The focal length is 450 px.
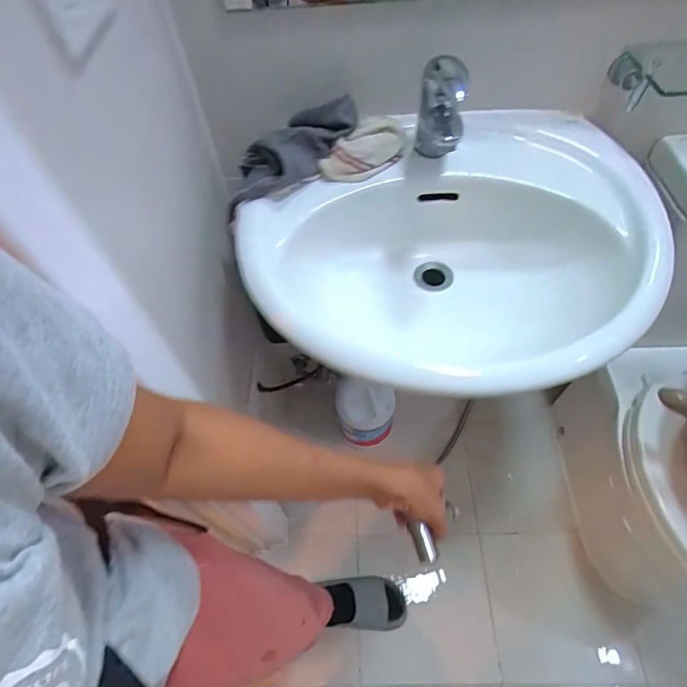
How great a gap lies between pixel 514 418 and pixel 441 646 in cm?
58.3

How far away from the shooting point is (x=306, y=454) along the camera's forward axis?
1.278ft

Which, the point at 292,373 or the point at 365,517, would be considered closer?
the point at 365,517

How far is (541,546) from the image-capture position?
3.638 feet

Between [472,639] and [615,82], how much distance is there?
1.10 m

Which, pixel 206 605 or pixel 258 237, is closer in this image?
pixel 206 605

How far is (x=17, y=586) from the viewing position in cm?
15.5

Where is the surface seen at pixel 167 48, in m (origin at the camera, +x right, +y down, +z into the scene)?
(-0.217, -0.363, 0.560)

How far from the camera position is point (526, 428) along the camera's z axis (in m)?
1.24

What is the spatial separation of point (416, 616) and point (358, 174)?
98.2cm

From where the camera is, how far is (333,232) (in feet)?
2.19

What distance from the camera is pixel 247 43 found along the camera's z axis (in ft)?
2.19

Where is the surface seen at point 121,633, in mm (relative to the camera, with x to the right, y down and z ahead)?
(-161, 209, 328)

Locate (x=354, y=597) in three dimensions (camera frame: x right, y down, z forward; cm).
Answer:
(2.5, 56.2, 100.7)

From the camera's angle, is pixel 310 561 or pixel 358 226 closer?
pixel 358 226

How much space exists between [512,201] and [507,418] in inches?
29.82

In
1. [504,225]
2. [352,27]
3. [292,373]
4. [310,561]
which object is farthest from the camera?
[292,373]

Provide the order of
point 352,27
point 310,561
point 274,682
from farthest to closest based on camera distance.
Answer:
point 310,561 > point 274,682 > point 352,27

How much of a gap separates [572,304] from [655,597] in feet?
2.54

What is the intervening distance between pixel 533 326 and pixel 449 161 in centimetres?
28.2

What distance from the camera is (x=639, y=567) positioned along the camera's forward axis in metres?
1.03

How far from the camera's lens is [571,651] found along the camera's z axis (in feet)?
3.23

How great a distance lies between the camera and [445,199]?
2.213ft
